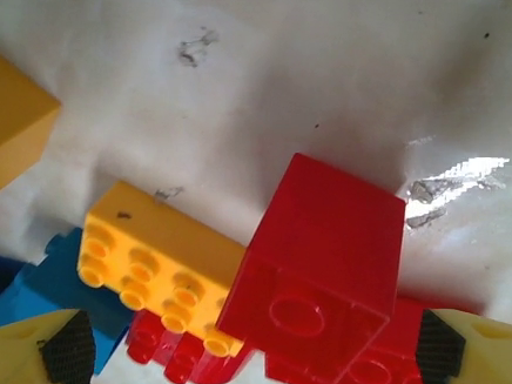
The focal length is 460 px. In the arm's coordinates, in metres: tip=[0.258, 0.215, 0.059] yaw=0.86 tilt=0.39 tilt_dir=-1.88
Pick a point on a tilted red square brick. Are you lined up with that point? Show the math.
Tilted red square brick: at (330, 264)
Going straight down, the gripper lands at: (271, 298)
Offset right in the picture ≈ 0.011 m
Offset up in the picture ≈ 0.008 m
Picture right, in the arm's axes = (cos(yaw), sin(yaw)) = (cos(0.86), sin(0.86)) = (0.652, 0.758)
Picture up, in the arm's axes = (-sin(yaw), cos(yaw)) = (-0.758, 0.652)
Move = offset right × picture right + offset up × picture up = 0.011 × (0.652, 0.758) + 0.008 × (-0.758, 0.652) = (0.001, 0.014) m
New position = tip + move = (0.258, 0.215) + (0.001, 0.014) = (0.259, 0.229) m
Length of the move = √(0.001² + 0.014²) = 0.014 m
Lined up (within 0.02 m)? 0.014 < 0.02, so yes
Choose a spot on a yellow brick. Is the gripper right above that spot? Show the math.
Yellow brick: at (160, 264)
Going straight down, the gripper lands at: (271, 298)
Offset right in the picture ≈ -0.042 m
Offset up in the picture ≈ -0.027 m, ignoring height (the point only appears above the landing spot because of the viewpoint)
Picture right, in the arm's axes = (cos(yaw), sin(yaw)) = (cos(0.86), sin(0.86)) = (0.652, 0.758)
Picture up, in the arm's axes = (-sin(yaw), cos(yaw)) = (-0.758, 0.652)
Move = offset right × picture right + offset up × picture up = -0.042 × (0.652, 0.758) + (-0.027) × (-0.758, 0.652) = (-0.007, -0.049) m
New position = tip + move = (0.258, 0.215) + (-0.007, -0.049) = (0.251, 0.166) m
Length of the move = √((-0.007)² + (-0.049)²) = 0.049 m
Lined up (within 0.02 m)? 0.049 ≥ 0.02, so no
